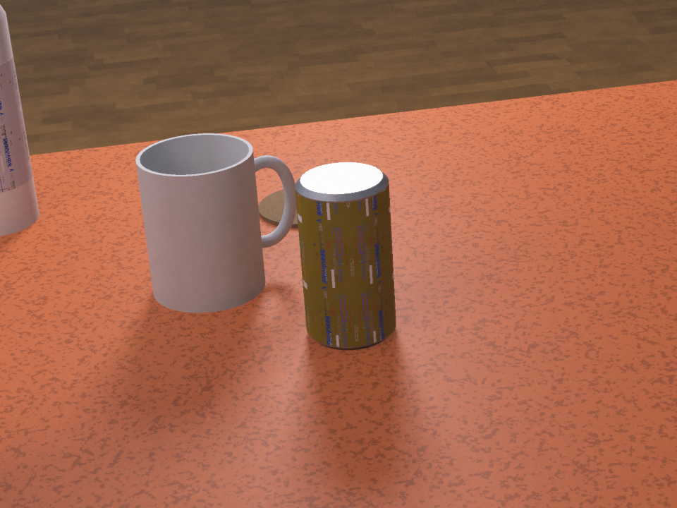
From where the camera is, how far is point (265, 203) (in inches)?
49.57

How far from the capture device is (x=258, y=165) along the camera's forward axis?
1.10 metres

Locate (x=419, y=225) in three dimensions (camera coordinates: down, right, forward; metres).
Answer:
(-0.024, 0.070, 1.205)

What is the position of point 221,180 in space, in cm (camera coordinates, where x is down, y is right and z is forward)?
(-5.4, -8.7, 104.3)

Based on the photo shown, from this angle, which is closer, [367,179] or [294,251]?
[367,179]

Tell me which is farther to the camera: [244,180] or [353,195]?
[244,180]

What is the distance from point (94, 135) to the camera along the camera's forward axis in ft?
11.06

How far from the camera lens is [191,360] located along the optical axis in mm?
1016

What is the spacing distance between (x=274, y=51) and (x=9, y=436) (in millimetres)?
3032

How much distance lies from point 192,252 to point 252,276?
57 mm

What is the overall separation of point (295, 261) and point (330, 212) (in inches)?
7.68

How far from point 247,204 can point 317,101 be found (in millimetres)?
2448

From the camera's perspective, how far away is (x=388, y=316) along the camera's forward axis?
101.6cm

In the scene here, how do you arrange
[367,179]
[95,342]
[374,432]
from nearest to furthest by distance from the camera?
[374,432] → [367,179] → [95,342]

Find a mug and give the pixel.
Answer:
[207,220]

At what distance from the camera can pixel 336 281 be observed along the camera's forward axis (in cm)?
98.8

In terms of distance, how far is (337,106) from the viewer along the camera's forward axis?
11.305 ft

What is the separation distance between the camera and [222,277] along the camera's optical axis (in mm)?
1073
